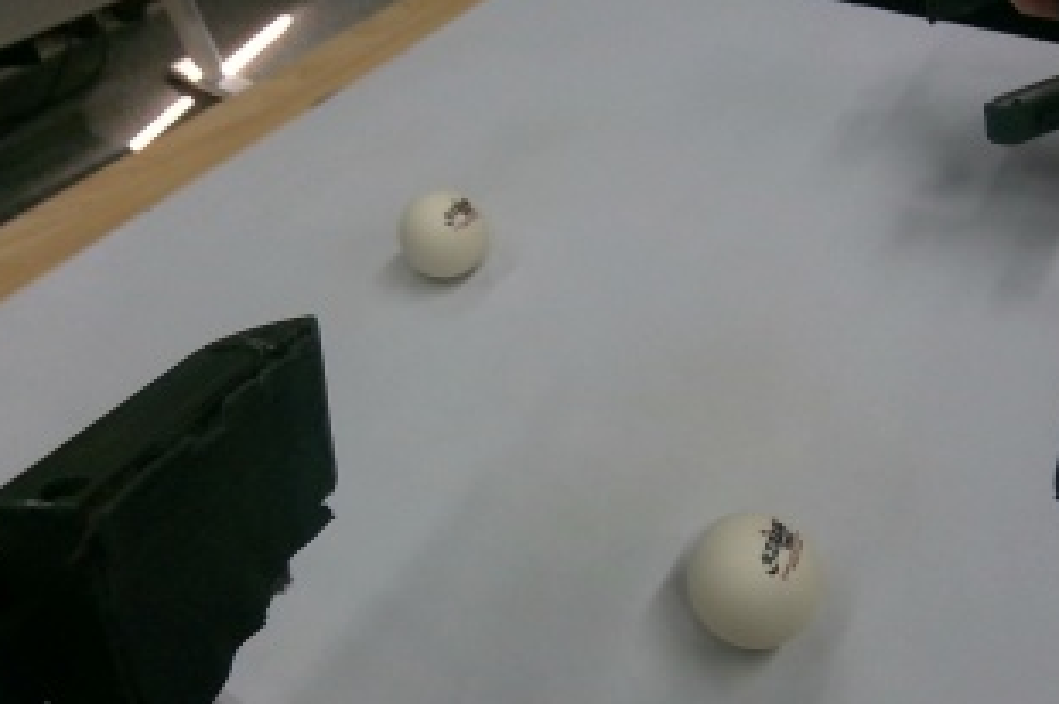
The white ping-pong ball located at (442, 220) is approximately 4 centimetres in width.
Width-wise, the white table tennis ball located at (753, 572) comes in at 4 centimetres.
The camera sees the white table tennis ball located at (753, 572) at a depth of 21 centimetres.
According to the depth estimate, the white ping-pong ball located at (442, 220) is 33 centimetres from the camera.
